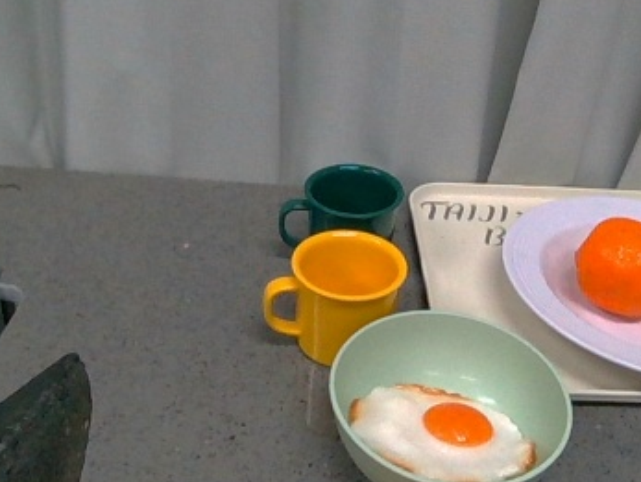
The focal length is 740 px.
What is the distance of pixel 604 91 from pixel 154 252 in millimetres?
414

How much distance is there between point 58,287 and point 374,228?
0.247 meters

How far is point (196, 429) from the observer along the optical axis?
0.450m

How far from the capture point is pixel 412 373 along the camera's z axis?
46.6cm

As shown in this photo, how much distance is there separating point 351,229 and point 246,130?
0.205 metres

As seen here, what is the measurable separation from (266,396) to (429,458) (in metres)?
0.120

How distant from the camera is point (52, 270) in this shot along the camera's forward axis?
58.4cm

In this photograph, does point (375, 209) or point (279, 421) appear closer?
point (279, 421)

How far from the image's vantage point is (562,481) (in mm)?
435

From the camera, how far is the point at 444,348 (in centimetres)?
46.7

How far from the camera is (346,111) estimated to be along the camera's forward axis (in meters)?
0.669

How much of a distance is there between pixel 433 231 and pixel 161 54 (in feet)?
0.927

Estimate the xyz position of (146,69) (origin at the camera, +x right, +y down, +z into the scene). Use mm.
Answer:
(-153, -151, 649)

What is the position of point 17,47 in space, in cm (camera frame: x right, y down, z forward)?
(-27.1, -17.3, 65.8)

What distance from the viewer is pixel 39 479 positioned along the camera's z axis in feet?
0.273

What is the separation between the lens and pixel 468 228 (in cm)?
65.5

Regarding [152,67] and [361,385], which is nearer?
[361,385]

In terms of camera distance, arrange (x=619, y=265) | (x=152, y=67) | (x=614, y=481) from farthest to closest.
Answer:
(x=152, y=67), (x=619, y=265), (x=614, y=481)

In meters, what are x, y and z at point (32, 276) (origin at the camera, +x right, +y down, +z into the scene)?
(-0.226, 0.028, 0.579)

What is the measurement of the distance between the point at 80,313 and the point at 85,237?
104mm

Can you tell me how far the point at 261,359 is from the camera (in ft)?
1.662

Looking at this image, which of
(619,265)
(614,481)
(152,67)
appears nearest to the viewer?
(614,481)

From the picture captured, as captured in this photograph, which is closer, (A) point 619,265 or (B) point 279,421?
(B) point 279,421
